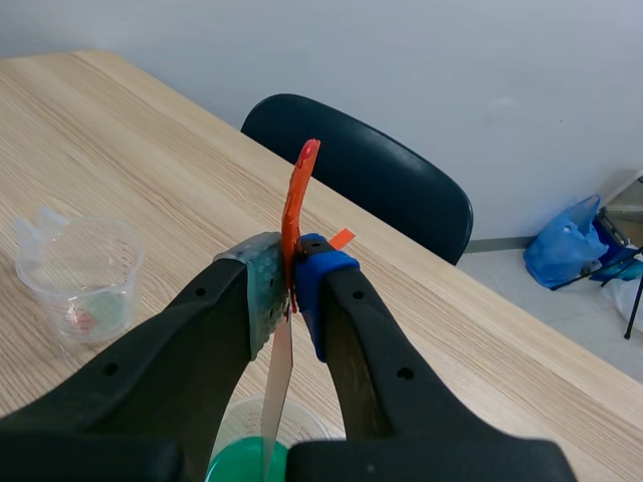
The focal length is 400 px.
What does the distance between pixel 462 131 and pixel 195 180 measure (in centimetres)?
93.6

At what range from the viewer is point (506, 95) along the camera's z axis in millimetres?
1166

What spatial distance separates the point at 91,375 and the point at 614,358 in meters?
2.00

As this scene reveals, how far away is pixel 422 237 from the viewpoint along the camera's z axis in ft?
1.98

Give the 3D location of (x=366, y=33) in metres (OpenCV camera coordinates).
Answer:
(0.091, -0.480, 0.913)

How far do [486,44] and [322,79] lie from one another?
0.45 meters

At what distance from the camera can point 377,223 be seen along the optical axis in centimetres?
59.3

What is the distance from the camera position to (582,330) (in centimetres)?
165.2

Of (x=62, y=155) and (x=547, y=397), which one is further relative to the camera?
(x=62, y=155)

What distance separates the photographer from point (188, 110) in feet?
2.28

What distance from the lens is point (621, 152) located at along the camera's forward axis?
1.53m

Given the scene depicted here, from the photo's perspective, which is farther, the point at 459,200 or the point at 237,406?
the point at 459,200

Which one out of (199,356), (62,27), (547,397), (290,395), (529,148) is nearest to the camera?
(199,356)

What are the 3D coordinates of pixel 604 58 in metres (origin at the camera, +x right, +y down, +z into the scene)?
(0.834, -0.541, 1.166)

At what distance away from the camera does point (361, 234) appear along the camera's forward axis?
56.6cm

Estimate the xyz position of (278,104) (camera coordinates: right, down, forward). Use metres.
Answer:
(-0.083, -0.229, 0.674)

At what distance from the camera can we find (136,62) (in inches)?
32.02

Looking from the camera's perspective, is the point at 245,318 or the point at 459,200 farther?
the point at 459,200

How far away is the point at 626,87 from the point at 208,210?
57.16 inches

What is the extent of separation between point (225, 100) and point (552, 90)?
982 mm

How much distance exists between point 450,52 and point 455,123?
0.23 metres

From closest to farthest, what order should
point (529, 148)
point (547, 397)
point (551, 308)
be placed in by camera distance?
point (547, 397) → point (529, 148) → point (551, 308)

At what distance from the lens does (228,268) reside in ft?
0.32
